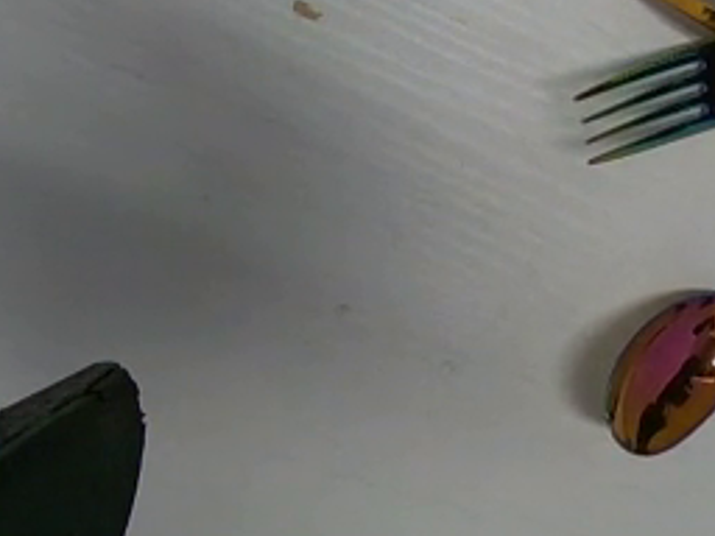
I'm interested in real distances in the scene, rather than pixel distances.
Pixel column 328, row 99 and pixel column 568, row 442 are 12 centimetres apart.
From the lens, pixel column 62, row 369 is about 30 centimetres away.
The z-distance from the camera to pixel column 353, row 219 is 29 centimetres.
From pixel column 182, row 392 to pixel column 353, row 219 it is 7 centimetres.
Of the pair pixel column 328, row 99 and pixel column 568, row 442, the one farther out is pixel column 568, row 442.
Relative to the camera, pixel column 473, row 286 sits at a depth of 30 centimetres.
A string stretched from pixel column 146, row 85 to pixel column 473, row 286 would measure 10 centimetres.
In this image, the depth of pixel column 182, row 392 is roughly 31 centimetres.
